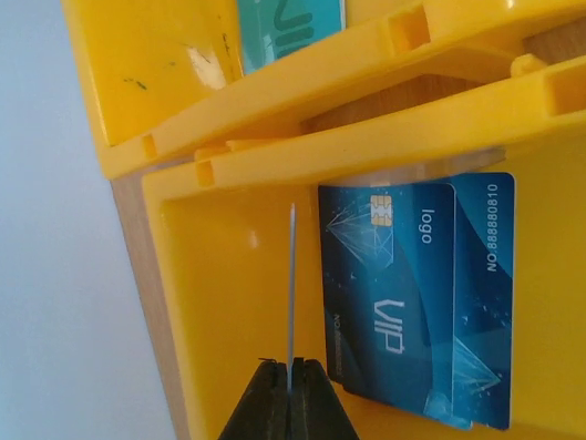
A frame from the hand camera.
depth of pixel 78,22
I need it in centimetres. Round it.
15 centimetres
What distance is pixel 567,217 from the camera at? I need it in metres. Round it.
0.13 metres
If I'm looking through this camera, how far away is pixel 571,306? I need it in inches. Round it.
5 inches
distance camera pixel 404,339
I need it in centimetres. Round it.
16 centimetres
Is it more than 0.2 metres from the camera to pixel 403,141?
no
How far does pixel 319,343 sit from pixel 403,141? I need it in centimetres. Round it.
12 centimetres
